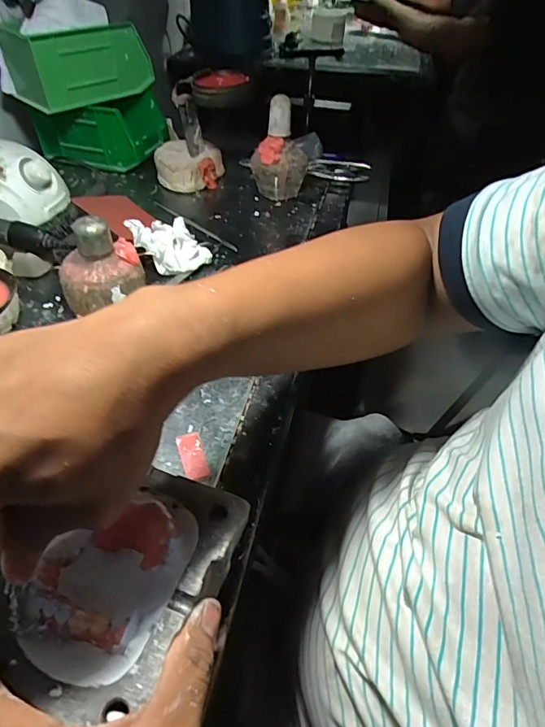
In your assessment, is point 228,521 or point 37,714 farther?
point 228,521

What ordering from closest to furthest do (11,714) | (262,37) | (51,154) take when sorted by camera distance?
(11,714) < (51,154) < (262,37)

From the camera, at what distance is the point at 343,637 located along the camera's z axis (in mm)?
297

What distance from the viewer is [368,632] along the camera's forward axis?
0.951 ft

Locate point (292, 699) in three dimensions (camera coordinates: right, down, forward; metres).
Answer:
(0.016, 0.263, 0.361)

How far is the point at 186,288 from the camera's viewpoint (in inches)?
9.44

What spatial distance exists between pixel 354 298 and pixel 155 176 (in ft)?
1.607

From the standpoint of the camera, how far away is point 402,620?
278 mm

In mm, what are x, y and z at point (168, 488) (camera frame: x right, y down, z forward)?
(-63, 75, 278)

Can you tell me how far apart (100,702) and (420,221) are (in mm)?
346

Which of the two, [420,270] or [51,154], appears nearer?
[420,270]

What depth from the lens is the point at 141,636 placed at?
224 millimetres

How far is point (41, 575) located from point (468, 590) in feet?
0.764

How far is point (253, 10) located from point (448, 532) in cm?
114.8

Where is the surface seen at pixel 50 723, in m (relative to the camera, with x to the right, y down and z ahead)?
(-0.088, 0.142, 0.183)

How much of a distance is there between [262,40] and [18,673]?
1.226 meters

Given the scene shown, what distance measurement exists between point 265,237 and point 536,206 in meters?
0.336

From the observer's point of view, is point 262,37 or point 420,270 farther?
point 262,37

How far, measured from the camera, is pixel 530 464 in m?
0.237

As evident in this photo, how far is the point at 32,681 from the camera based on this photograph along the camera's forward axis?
0.208m

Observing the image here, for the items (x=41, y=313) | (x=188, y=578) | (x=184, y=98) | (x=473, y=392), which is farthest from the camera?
(x=473, y=392)

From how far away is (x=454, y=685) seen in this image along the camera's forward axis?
23.3cm

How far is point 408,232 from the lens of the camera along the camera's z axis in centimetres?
33.0
